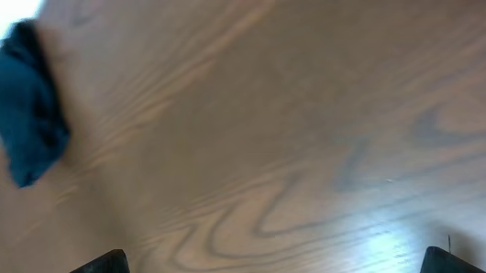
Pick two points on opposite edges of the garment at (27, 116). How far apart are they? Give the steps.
Actual span ≈ 27.1 cm
Edges: (2, 41), (45, 170)
Span in pixels = √((45 − 2)² + (170 − 41)²) = 136 px
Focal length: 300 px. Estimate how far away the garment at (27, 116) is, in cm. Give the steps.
Distance = focal length × actual span ÷ span in pixels = 300 × 27.1 ÷ 136 = 59.8 cm
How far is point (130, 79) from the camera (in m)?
0.482
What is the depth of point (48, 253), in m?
0.754
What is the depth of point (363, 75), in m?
0.298
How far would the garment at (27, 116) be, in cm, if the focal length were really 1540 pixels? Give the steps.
Distance = focal length × actual span ÷ span in pixels = 1540 × 27.1 ÷ 136 = 306.9 cm
